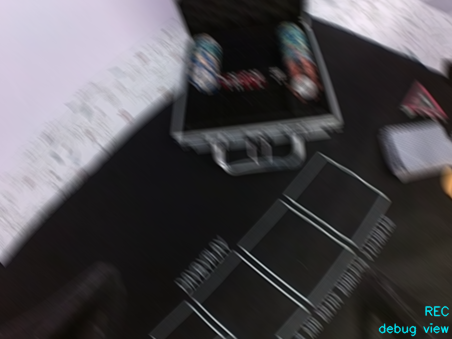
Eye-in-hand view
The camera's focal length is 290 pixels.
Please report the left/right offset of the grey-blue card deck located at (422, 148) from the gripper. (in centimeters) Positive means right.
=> +22.1
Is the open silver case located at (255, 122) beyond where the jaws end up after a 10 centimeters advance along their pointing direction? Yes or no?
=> yes
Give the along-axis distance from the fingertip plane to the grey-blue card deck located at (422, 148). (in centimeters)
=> 19.8
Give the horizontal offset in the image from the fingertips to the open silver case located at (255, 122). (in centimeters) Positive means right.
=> +2.2
